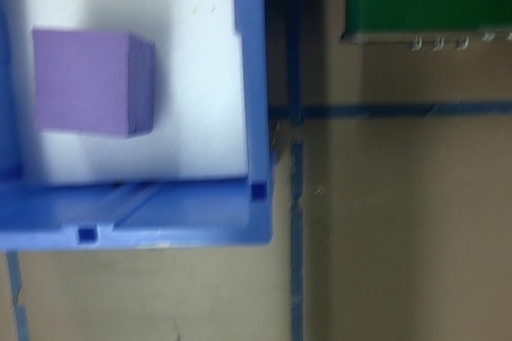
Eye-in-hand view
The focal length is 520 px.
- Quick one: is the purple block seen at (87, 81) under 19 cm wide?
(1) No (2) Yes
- 2
